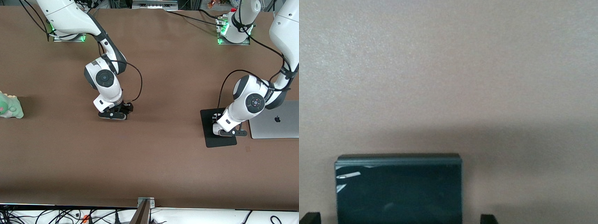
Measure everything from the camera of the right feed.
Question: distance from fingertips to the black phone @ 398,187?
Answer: 25mm

